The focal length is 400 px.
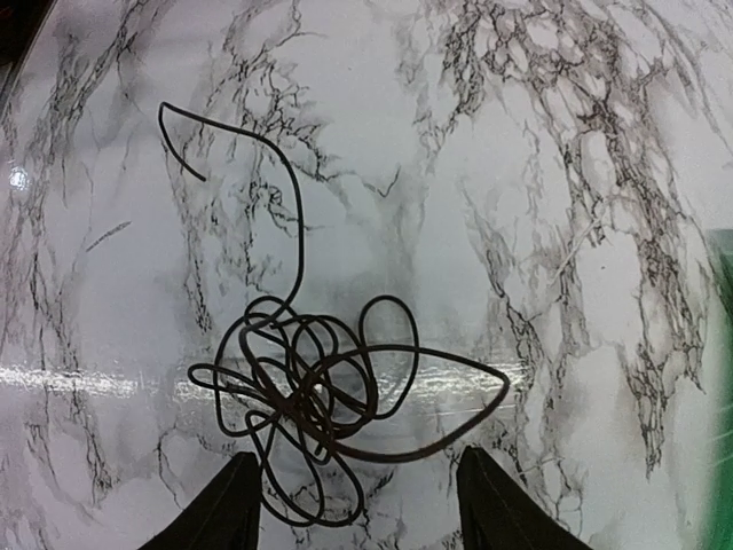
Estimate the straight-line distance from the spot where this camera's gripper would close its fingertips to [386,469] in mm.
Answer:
59

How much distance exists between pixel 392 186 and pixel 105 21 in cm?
23.9

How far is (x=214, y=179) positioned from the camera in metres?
0.171

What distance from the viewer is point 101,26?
7.81 inches

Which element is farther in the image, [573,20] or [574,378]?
[573,20]

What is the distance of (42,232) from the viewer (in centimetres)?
16.5

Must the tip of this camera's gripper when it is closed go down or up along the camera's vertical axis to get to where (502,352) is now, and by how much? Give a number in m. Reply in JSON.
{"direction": "up", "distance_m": 0.018}

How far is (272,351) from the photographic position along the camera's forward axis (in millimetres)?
155

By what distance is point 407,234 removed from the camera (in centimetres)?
16.6

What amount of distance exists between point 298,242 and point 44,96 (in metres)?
0.210

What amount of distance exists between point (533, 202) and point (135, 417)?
205mm

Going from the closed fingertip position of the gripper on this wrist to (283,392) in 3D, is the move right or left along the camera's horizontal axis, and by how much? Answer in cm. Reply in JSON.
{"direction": "left", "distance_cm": 3.1}

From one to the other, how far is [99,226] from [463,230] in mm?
174

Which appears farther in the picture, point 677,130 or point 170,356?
point 677,130

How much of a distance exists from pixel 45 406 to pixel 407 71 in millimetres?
252

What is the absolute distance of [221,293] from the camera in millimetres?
160

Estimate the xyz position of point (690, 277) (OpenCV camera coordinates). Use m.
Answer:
(0.183, 0.003, 0.164)

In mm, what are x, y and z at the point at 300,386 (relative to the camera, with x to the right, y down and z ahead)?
(-23, 46, 152)

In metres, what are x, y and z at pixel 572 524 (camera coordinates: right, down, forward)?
(0.099, 0.116, 0.138)

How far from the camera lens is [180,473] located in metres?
0.143

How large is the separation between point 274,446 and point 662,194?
23.7 cm

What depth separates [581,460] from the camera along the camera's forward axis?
145 mm

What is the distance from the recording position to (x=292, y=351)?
155 mm

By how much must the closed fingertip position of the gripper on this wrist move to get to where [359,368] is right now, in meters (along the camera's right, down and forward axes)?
(0.000, -0.014, 0.061)

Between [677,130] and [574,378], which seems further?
[677,130]
